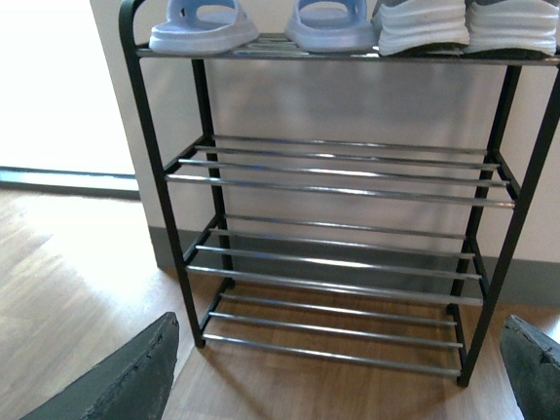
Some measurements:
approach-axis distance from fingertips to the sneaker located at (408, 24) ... 35 cm
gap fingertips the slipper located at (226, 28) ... 44 cm
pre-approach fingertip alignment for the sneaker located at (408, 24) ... 9 cm to the right, then 6 cm up
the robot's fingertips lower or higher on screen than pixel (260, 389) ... higher
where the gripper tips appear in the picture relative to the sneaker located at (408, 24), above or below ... below
